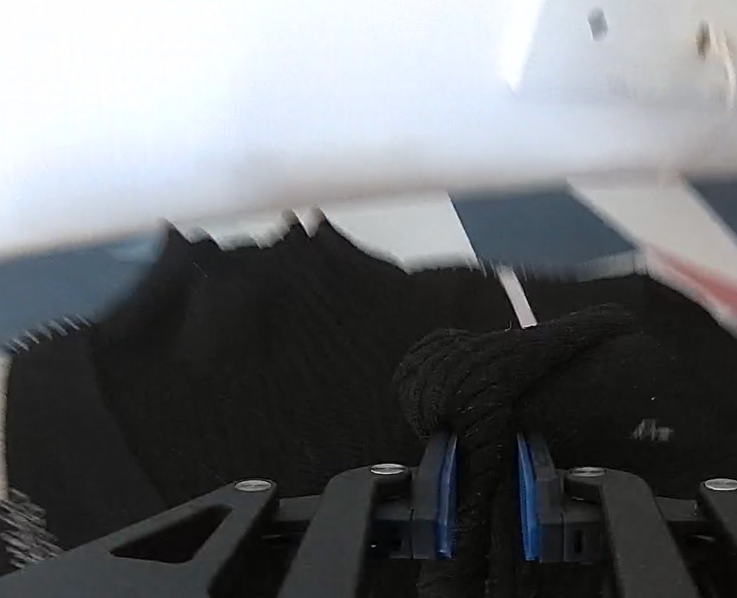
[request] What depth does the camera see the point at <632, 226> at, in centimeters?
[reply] roughly 38.3cm
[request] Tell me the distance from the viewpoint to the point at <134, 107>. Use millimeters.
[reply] roughly 286mm
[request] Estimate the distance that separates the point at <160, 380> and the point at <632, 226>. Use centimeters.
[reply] roughly 30.8cm
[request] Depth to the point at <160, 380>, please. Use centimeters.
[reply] roughly 24.6cm
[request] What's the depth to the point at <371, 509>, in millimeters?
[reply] roughly 87mm
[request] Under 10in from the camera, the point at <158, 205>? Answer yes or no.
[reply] no
